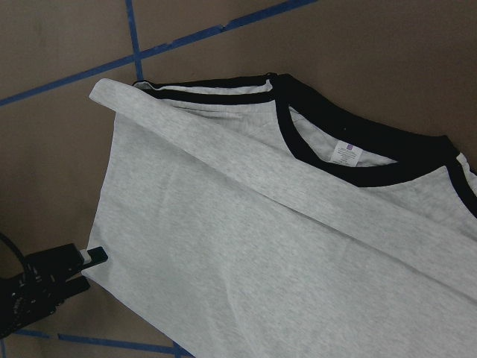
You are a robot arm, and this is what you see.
**If this photo were printed and then turned round through a full circle, which side would the small white label seen at (346, 154) be on, left or right?**
right

**After a left-right mirror of this image, would the small white label seen at (346, 154) sit in the right or left half?**
left

